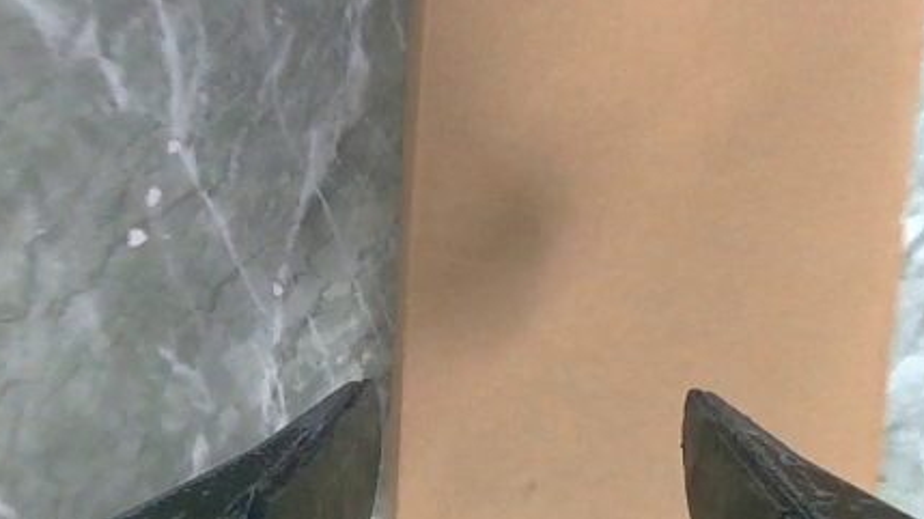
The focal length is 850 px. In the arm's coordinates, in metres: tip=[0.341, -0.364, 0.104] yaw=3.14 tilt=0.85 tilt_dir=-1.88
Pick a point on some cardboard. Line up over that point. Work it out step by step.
Cardboard: pixel (662, 93)
Spot straight below the gripper: (477, 362)
Offset right in the image ≈ 0.046 m
Offset up in the image ≈ 0.064 m
Image right, in the arm's axes = (cos(yaw), sin(yaw)) = (cos(3.14), sin(3.14)) = (-1.000, 0.002)
Image up, in the arm's axes = (-sin(yaw), cos(yaw)) = (-0.002, -1.000)
Move = offset right × image right + offset up × image up = 0.046 × (-1.000, 0.002) + 0.064 × (-0.002, -1.000) = (-0.046, -0.064) m
Target = tip + move = (0.341, -0.364) + (-0.046, -0.064) = (0.295, -0.428) m
Distance to move = √((-0.046)² + (-0.064)²) = 0.079 m
Lined up before the move (within 0.02 m)? 0.079 ≥ 0.02, so no
